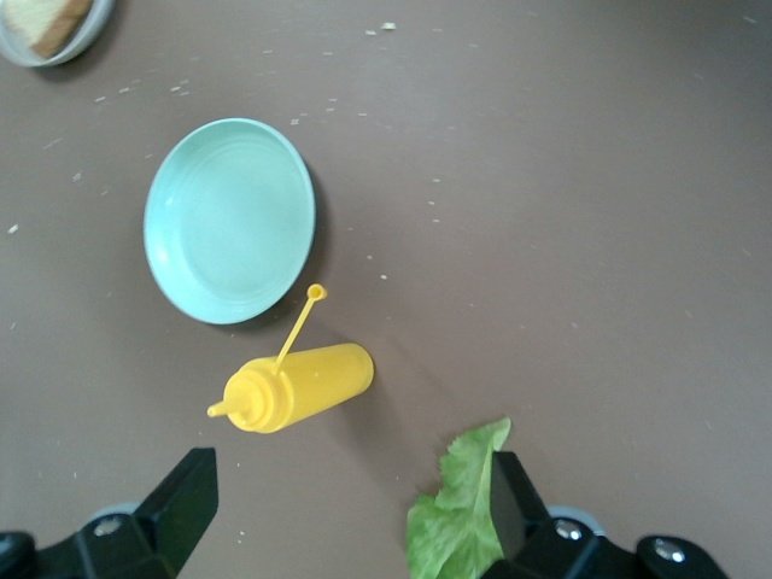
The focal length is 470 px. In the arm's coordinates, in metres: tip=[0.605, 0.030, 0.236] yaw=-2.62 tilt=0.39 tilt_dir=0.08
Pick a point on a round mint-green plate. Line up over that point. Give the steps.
Round mint-green plate: pixel (229, 210)
Spot straight below the gripper: (473, 374)
Offset right in the image ≈ -0.241 m
Offset up in the image ≈ 0.158 m
Image right, in the arm's axes = (cos(yaw), sin(yaw)) = (cos(-2.62), sin(-2.62)) = (-0.867, -0.498)
Image up, in the arm's axes = (-sin(yaw), cos(yaw)) = (0.498, -0.867)
Move = offset right × image right + offset up × image up = -0.241 × (-0.867, -0.498) + 0.158 × (0.498, -0.867) = (0.288, -0.017) m
Target = tip + move = (0.605, 0.030) + (0.288, -0.017) = (0.893, 0.013) m
Length of the move = √(0.288² + (-0.017)²) = 0.289 m
Lined up to begin with (within 0.02 m)? 0.289 ≥ 0.02, so no
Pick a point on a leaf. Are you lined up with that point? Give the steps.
Leaf: pixel (451, 533)
Spot straight below the gripper: (473, 374)
Offset right in the image ≈ -0.018 m
Offset up in the image ≈ -0.128 m
Image right, in the arm's axes = (cos(yaw), sin(yaw)) = (cos(-2.62), sin(-2.62)) = (-0.867, -0.498)
Image up, in the arm's axes = (-sin(yaw), cos(yaw)) = (0.498, -0.867)
Move = offset right × image right + offset up × image up = -0.018 × (-0.867, -0.498) + (-0.128) × (0.498, -0.867) = (-0.048, 0.120) m
Target = tip + move = (0.605, 0.030) + (-0.048, 0.120) = (0.557, 0.150) m
Length of the move = √((-0.048)² + 0.120²) = 0.129 m
Lined up (within 0.02 m)? 0.129 ≥ 0.02, so no
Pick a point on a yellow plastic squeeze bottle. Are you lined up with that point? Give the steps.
Yellow plastic squeeze bottle: pixel (280, 391)
Spot straight below the gripper: (473, 374)
Offset right in the image ≈ -0.096 m
Offset up in the image ≈ 0.004 m
Image right, in the arm's axes = (cos(yaw), sin(yaw)) = (cos(-2.62), sin(-2.62)) = (-0.867, -0.498)
Image up, in the arm's axes = (-sin(yaw), cos(yaw)) = (0.498, -0.867)
Move = offset right × image right + offset up × image up = -0.096 × (-0.867, -0.498) + 0.004 × (0.498, -0.867) = (0.085, 0.044) m
Target = tip + move = (0.605, 0.030) + (0.085, 0.044) = (0.690, 0.074) m
Length of the move = √(0.085² + 0.044²) = 0.096 m
Lined up (within 0.02 m)? 0.096 ≥ 0.02, so no
